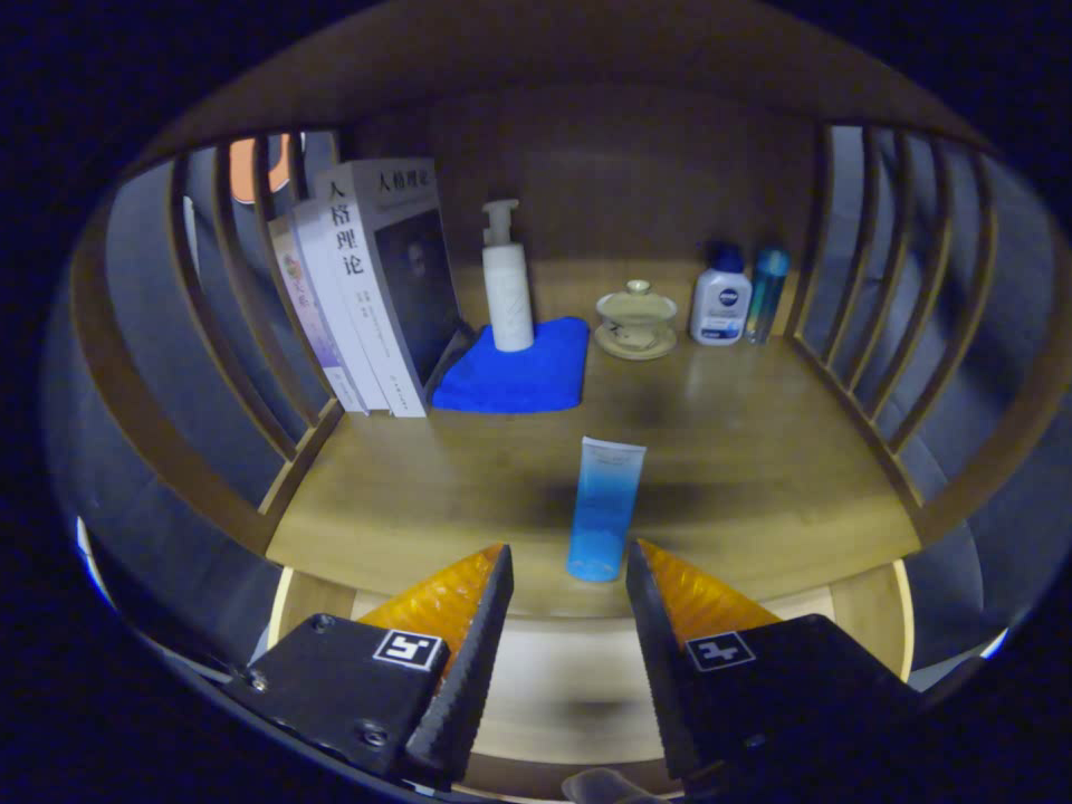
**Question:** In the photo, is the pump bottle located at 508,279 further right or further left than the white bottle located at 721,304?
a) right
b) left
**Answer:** b)

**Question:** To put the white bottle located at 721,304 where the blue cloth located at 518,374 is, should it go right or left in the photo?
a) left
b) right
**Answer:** a)

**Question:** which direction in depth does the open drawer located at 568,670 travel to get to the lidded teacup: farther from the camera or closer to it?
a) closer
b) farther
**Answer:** b)

